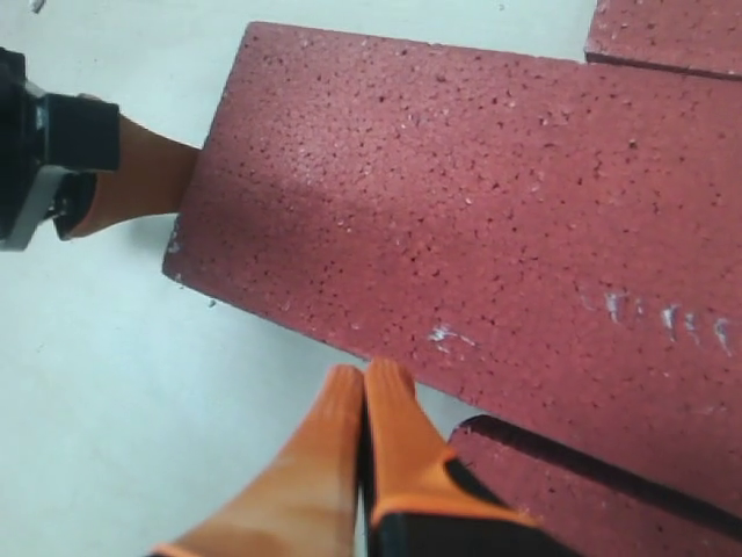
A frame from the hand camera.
In gripper-forward terms, how far away is the dark-red speckled rectangular brick @ (511,225) from the tips? Answer in a sentence. The forward distance from the fingertips along the approach axis to the dark-red speckled rectangular brick @ (511,225) is 0.071 m.
Give the two-axis move, ignoring depth, that centers the gripper on the dark-red speckled rectangular brick @ (511,225). Answer in a sentence. The horizontal and vertical correction to target the dark-red speckled rectangular brick @ (511,225) is 0.047 m right and 0.017 m up.
